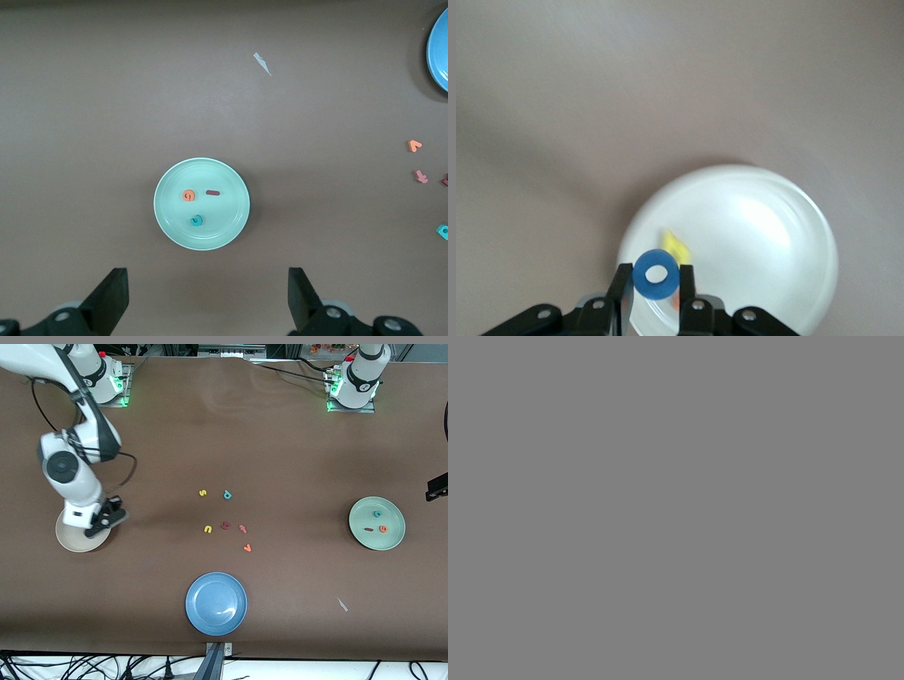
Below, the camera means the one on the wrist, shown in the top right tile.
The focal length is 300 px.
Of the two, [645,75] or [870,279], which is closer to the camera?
[645,75]

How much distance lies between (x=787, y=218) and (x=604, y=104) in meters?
0.195

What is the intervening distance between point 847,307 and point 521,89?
38.3 centimetres

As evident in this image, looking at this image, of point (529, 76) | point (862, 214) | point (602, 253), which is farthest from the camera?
point (862, 214)

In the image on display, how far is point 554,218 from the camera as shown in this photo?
0.871ft

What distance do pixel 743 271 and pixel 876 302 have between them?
162 millimetres

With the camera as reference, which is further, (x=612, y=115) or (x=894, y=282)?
(x=894, y=282)

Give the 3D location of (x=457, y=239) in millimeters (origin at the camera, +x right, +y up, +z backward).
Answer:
(-197, -63, -259)

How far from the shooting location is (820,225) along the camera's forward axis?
270 millimetres

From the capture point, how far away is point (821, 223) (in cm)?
26.8

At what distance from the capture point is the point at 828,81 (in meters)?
0.273

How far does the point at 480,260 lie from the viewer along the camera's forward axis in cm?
26.4

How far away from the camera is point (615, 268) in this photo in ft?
0.916

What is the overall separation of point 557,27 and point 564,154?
0.103m

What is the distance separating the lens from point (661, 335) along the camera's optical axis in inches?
11.04

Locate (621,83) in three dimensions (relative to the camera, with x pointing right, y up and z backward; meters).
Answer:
(-0.049, 0.071, -0.253)

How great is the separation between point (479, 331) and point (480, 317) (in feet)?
0.046

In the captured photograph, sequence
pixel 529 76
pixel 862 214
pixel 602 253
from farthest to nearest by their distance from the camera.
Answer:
1. pixel 862 214
2. pixel 602 253
3. pixel 529 76

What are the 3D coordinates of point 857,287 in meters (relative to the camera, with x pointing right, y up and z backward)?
(0.188, -0.127, -0.314)

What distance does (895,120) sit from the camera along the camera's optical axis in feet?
0.943

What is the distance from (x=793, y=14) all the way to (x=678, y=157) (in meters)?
0.158

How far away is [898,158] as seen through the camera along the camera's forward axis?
0.295 meters

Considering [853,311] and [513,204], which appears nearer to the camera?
[513,204]
